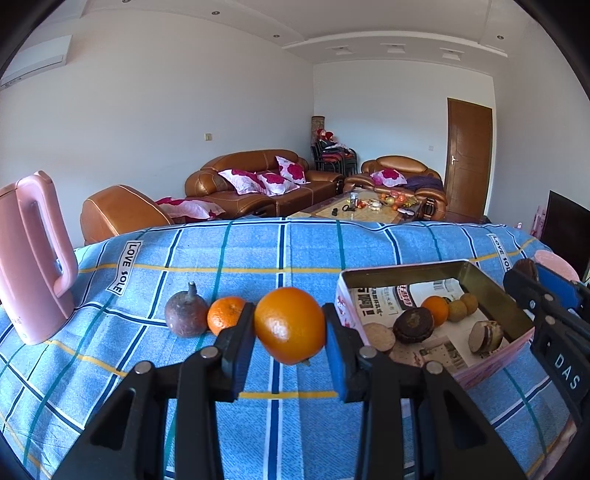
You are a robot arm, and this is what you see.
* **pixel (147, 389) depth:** 5.2 cm
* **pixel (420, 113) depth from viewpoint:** 288.8 cm
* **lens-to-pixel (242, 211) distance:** 183.7 cm
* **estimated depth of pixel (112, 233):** 77.4 cm
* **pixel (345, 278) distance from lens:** 23.8 cm
